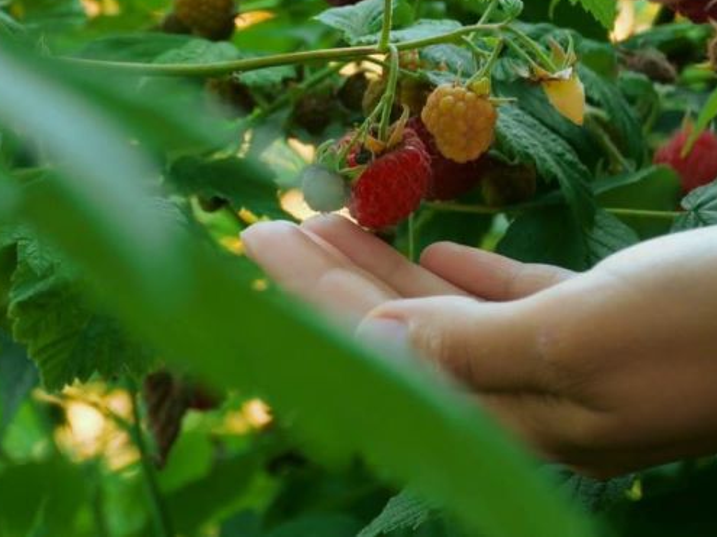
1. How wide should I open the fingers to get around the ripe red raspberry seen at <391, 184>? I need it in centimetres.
2 centimetres.
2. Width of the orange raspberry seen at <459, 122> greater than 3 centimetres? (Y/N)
N.
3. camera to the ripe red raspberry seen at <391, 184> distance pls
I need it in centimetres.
54 centimetres.
